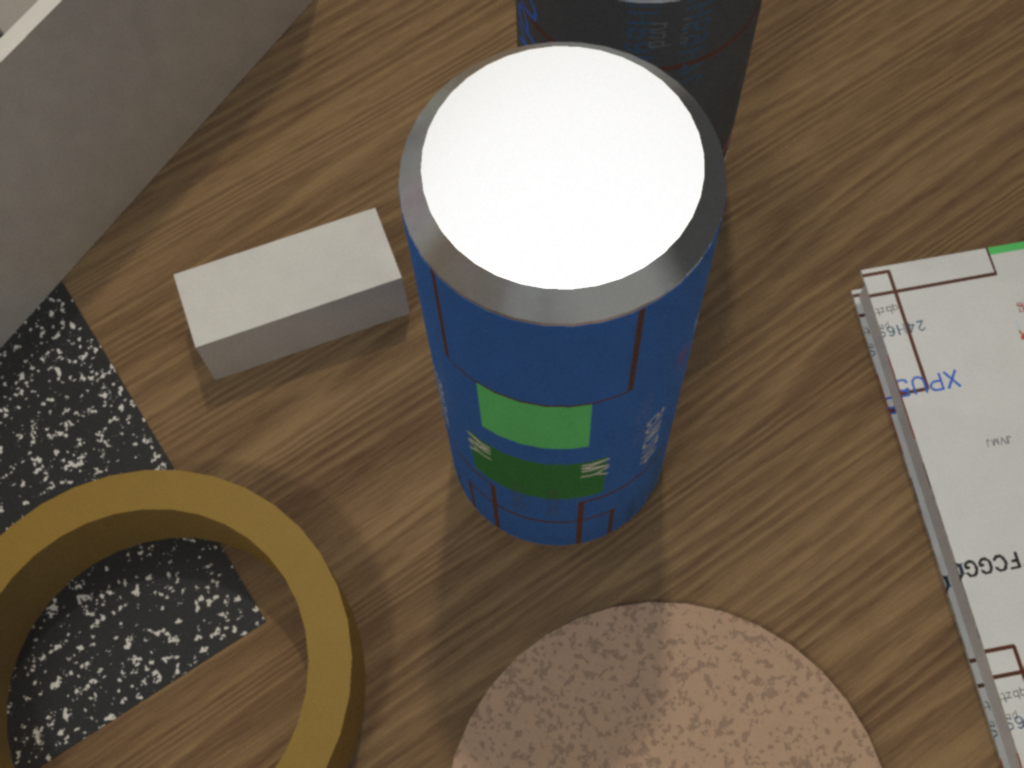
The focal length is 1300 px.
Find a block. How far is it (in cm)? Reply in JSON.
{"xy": [292, 294], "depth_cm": 32.5}
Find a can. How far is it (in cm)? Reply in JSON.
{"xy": [561, 276], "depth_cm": 19.8}
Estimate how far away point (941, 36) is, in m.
0.375
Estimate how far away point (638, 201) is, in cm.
20.3
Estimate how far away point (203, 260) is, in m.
0.353
